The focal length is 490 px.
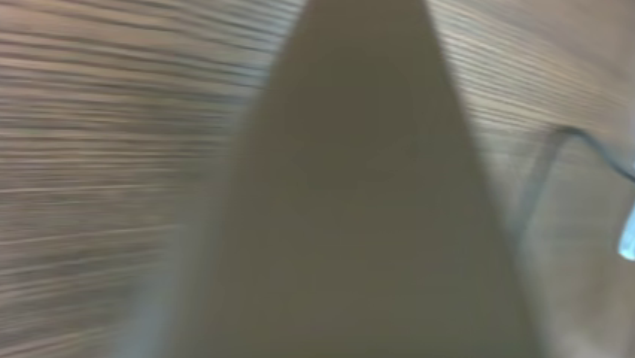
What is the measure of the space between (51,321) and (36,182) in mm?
45

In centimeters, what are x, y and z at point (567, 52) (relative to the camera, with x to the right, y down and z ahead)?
(15.4, -7.8, 28.8)

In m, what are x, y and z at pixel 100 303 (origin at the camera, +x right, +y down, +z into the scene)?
(-0.069, 0.040, 0.160)

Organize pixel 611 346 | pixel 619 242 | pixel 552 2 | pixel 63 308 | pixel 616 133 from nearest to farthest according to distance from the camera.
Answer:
pixel 63 308 < pixel 552 2 < pixel 616 133 < pixel 619 242 < pixel 611 346

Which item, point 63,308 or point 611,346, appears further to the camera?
point 611,346

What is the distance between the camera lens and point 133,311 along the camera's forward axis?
0.169 m

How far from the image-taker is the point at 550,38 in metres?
0.272

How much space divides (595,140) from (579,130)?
3.8 centimetres

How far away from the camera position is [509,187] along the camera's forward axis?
0.299 meters

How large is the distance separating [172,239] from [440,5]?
0.478 feet

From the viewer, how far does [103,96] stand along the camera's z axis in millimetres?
142

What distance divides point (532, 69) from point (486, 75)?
4.5 cm

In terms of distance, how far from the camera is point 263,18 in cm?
16.3

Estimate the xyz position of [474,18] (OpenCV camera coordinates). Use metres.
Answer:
(0.074, -0.075, 0.226)

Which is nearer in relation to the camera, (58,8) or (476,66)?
(58,8)

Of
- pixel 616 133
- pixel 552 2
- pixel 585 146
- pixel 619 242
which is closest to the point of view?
pixel 552 2

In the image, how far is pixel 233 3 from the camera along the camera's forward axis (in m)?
0.156

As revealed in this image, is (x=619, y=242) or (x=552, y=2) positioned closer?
(x=552, y=2)

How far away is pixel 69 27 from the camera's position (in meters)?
0.132

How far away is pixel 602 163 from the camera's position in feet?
1.258

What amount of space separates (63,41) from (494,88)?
0.659ft

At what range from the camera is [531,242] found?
0.348m

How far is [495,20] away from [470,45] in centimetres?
2.1
